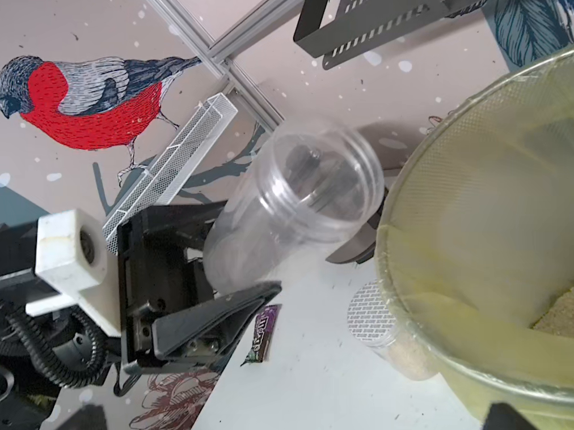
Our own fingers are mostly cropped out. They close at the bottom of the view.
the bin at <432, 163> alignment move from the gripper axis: 127 mm right and 40 mm down
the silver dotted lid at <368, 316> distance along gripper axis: 321 mm
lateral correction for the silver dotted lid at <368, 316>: right
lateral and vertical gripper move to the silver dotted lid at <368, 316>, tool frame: 93 mm right and 253 mm down
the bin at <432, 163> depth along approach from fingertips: 278 mm
